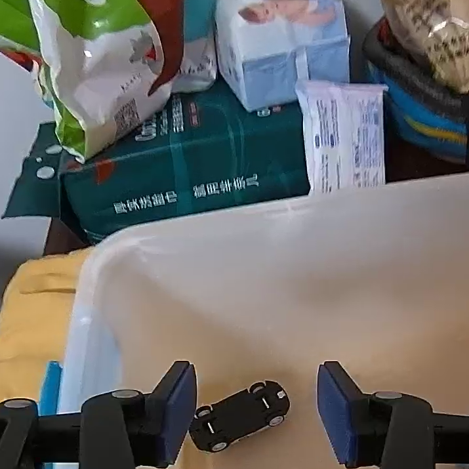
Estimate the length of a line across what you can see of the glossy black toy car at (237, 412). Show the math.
Physical span ≈ 2.9 cm
Edges: (229, 395), (248, 436)
Apparent span = √((248 − 229)² + (436 − 395)²) = 45 px
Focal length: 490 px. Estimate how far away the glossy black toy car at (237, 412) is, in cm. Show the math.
Depth = focal length × physical span / apparent span = 490 × 2.9 / 45 = 31.6 cm
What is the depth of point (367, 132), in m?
0.41
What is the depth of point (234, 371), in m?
0.32
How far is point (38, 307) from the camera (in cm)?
40.7
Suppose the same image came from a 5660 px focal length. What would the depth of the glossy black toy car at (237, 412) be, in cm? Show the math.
Depth = focal length × physical span / apparent span = 5660 × 2.9 / 45 = 364.8 cm
